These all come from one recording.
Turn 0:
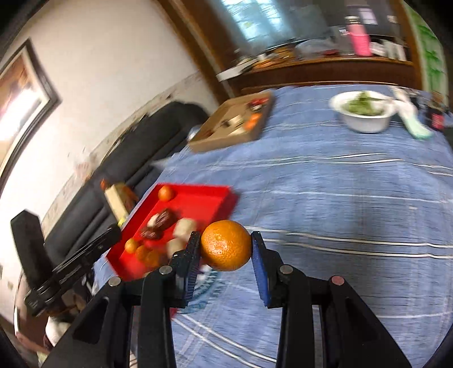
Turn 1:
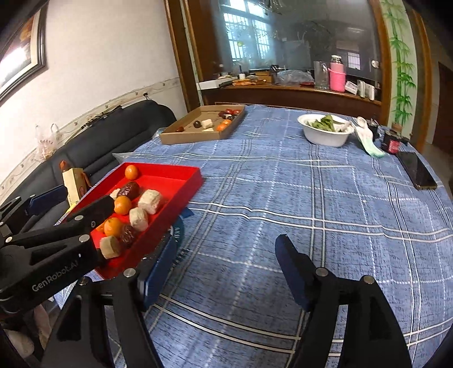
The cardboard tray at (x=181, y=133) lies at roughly 44.7 centimetres from the camera.
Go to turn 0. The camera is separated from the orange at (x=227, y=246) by 9.7 centimetres.
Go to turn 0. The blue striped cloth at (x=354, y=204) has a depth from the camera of 18.5 centimetres.
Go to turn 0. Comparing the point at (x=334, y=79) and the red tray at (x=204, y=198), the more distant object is the point at (x=334, y=79).
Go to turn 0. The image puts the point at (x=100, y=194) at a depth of 96.7 centimetres.
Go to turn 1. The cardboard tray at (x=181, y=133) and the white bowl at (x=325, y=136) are 36.5 centimetres apart.
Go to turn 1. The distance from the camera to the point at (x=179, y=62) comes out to 112.4 centimetres.
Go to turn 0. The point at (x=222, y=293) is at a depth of 19.2 centimetres.
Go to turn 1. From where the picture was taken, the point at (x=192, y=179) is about 28.3 centimetres away.
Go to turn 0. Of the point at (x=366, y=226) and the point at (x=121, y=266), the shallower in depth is the point at (x=366, y=226).
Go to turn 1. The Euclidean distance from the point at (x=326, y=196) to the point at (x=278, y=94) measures 74.7 centimetres.
